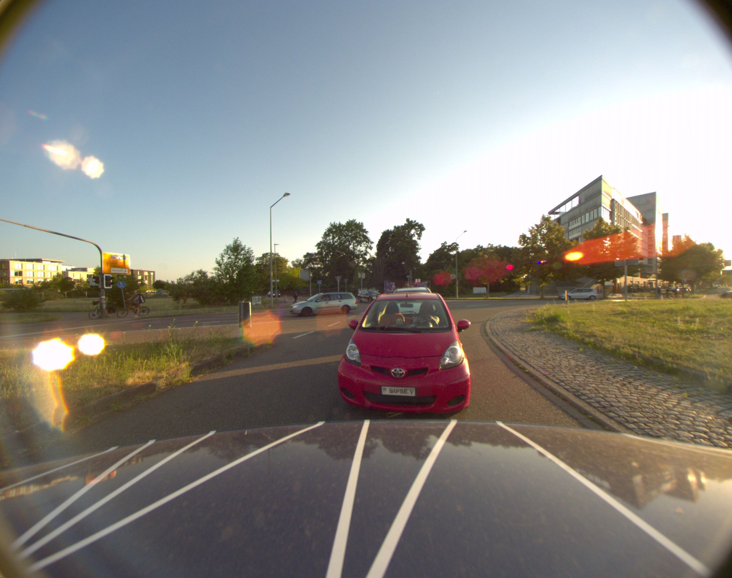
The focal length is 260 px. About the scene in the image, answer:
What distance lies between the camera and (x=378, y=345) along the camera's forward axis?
11.0 feet

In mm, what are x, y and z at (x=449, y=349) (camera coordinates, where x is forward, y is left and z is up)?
(3186, -1013, -716)

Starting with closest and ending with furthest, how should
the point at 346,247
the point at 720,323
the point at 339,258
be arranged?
the point at 720,323, the point at 339,258, the point at 346,247

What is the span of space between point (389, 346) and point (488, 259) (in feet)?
143

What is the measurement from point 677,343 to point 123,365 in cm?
1207

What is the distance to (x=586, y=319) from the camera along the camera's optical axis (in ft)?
33.1

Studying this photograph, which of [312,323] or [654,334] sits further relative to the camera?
[312,323]

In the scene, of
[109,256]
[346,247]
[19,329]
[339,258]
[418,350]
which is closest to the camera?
[418,350]

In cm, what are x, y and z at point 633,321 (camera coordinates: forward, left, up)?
(908, -938, -106)

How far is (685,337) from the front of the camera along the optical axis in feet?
21.0

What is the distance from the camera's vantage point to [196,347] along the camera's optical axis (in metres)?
6.73

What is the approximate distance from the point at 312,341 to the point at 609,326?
9521mm

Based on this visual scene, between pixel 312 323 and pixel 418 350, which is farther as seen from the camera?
pixel 312 323

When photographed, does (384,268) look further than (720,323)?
Yes

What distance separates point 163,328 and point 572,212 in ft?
326

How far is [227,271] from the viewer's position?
29.3 meters

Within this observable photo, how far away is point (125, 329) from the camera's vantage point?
13047mm

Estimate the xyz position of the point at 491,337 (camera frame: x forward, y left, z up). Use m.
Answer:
(8.14, -3.93, -1.45)

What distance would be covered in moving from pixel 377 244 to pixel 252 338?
5155cm

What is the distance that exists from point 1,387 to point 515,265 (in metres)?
49.1

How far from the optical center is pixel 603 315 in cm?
1131

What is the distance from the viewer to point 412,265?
159 ft

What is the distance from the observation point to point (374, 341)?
3442mm
